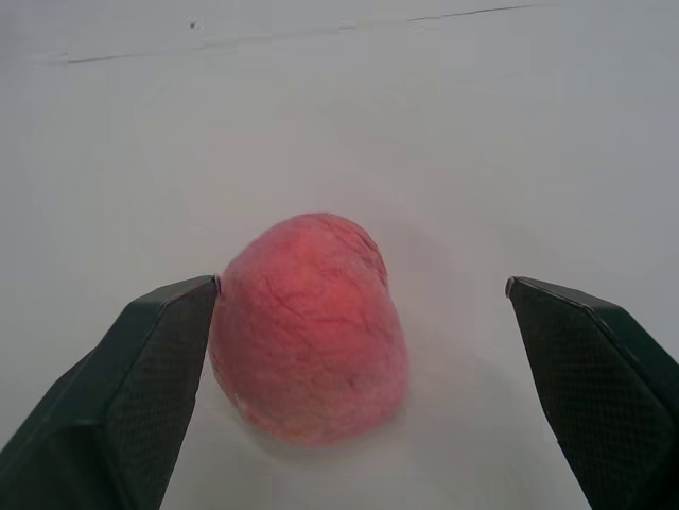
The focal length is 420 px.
<question>At what distance from the camera does the spot at (207,285) appear?</question>
<answer>88 mm</answer>
<question>Tell me the distance from the camera to the peach near (307,329).</question>
<answer>88 mm</answer>
<question>What's the range from the camera to the spot at (247,329)?</question>
<answer>92 mm</answer>
<question>how far away is the spot at (284,281) from the camera in this shot</question>
<answer>91 mm</answer>
<question>Compare the depth of the spot at (163,336) and the spot at (365,343). Which is farther?</question>
<answer>The spot at (365,343)</answer>
